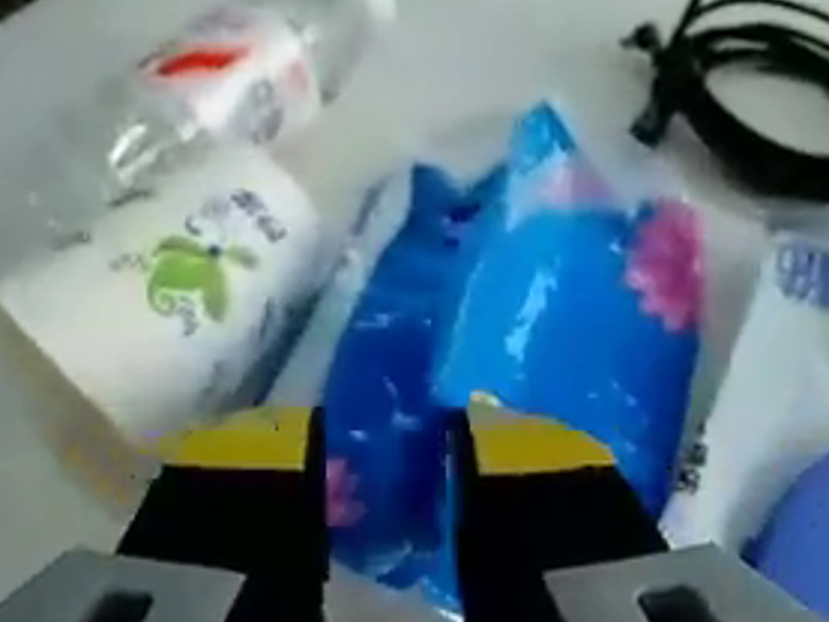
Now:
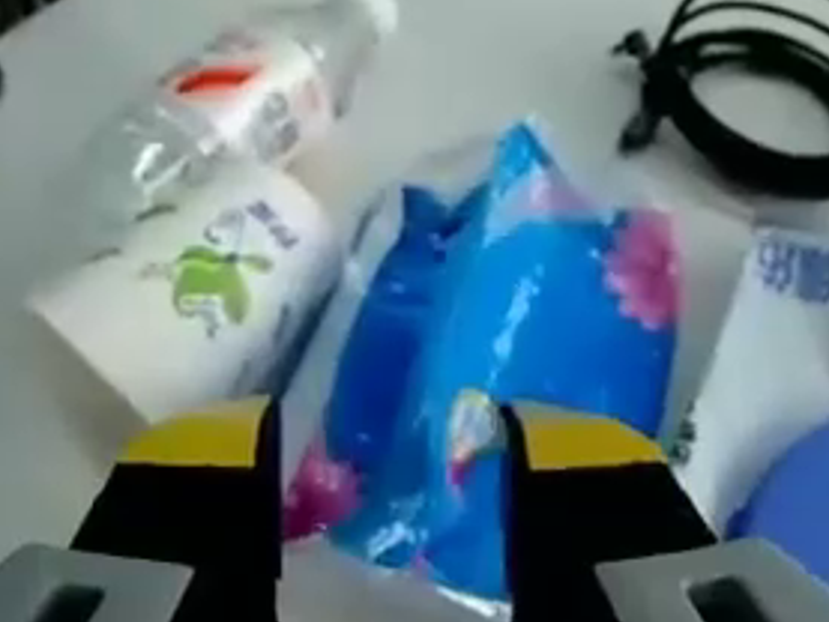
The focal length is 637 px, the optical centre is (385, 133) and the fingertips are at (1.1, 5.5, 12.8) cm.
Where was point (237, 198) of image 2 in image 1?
[220, 187]
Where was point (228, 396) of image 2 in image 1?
[203, 397]
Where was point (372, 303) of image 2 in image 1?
[372, 296]
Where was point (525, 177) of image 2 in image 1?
[546, 161]
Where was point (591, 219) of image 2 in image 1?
[613, 209]
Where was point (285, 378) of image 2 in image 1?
[270, 377]
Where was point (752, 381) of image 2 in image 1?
[770, 395]
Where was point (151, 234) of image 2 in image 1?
[125, 222]
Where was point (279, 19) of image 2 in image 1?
[268, 0]
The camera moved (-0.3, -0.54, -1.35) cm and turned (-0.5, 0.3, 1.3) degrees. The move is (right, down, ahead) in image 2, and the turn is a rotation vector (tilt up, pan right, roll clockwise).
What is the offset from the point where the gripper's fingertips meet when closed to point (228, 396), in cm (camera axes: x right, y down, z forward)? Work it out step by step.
Match in image 1: (203, 397)
Lens distortion: too large to triangulate
Depth ≈ 14.1 cm
Right of the camera ≈ -3.8 cm
Down from the camera ≈ 6.3 cm
Offset = (right, down, depth) − fingertips = (-3.8, 6.3, 14.1) − (1.1, 5.5, 12.8) = (-4.9, 0.8, 1.3) cm
Between the fingers? maybe
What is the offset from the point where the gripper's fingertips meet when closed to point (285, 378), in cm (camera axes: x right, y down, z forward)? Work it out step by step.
Match in image 1: (270, 377)
Lens distortion: too large to triangulate
Depth ≈ 16.6 cm
Right of the camera ≈ -2.8 cm
Down from the camera ≈ 6.8 cm
Offset = (right, down, depth) − fingertips = (-2.8, 6.8, 16.6) − (1.1, 5.5, 12.8) = (-3.9, 1.3, 3.8) cm
Between the fingers? no
